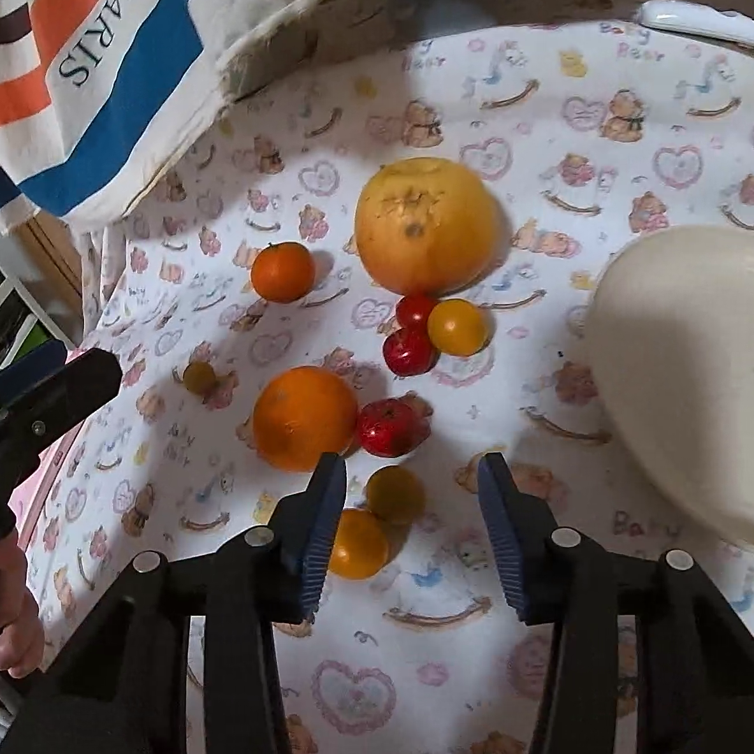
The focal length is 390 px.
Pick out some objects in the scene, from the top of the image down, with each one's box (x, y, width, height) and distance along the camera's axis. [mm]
- orange: [355, 157, 145, 139], 194 mm
- orange: [250, 242, 65, 61], 262 mm
- red small fruit: [395, 294, 43, 34], 212 mm
- orange: [427, 298, 62, 59], 192 mm
- red small fruit: [382, 327, 56, 50], 196 mm
- orange: [252, 366, 106, 106], 160 mm
- red small fruit: [358, 398, 70, 60], 165 mm
- orange: [365, 465, 61, 60], 146 mm
- orange: [328, 509, 61, 70], 130 mm

